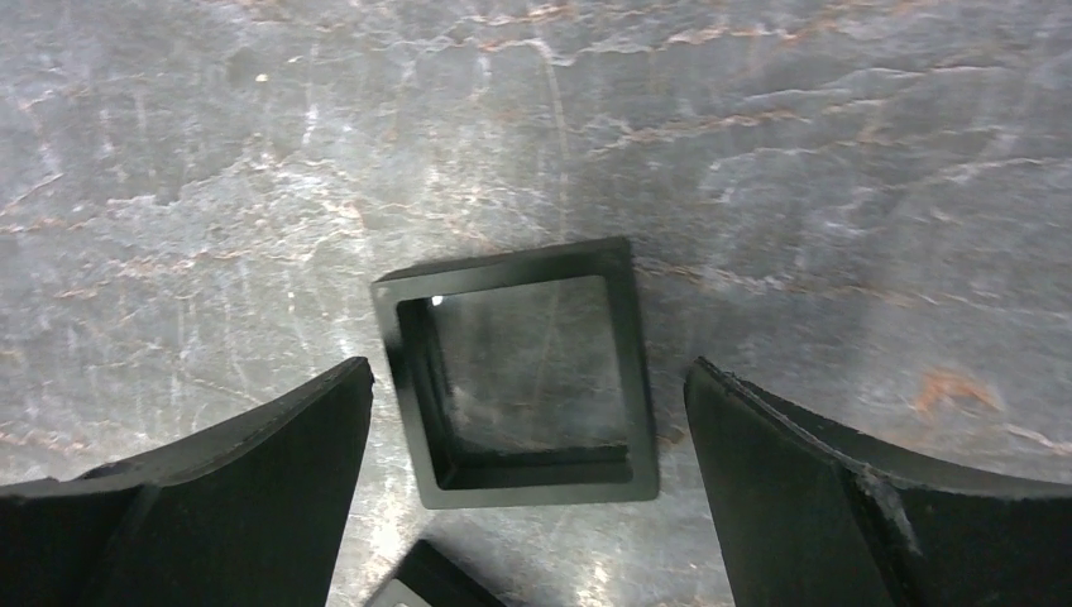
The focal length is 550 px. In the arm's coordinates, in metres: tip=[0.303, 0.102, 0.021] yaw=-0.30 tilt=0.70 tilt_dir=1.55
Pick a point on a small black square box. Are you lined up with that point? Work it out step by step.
Small black square box: pixel (534, 473)
Spot straight below the gripper: (538, 351)
Gap right in the image ≈ -0.001 m
Gap up in the image ≈ -0.038 m
Image right, in the arm's axes = (cos(yaw), sin(yaw)) = (cos(-0.30), sin(-0.30)) = (0.955, -0.296)
Image up, in the arm's axes = (-sin(yaw), cos(yaw)) = (0.296, 0.955)
Move = gap right × image right + gap up × image up = -0.001 × (0.955, -0.296) + (-0.038) × (0.296, 0.955) = (-0.012, -0.036) m
Goal = tip + move = (0.303, 0.102) + (-0.012, -0.036) = (0.291, 0.066) m
Distance to move = √((-0.012)² + (-0.036)²) = 0.038 m
Lined up (within 0.02 m)? 0.038 ≥ 0.02, so no
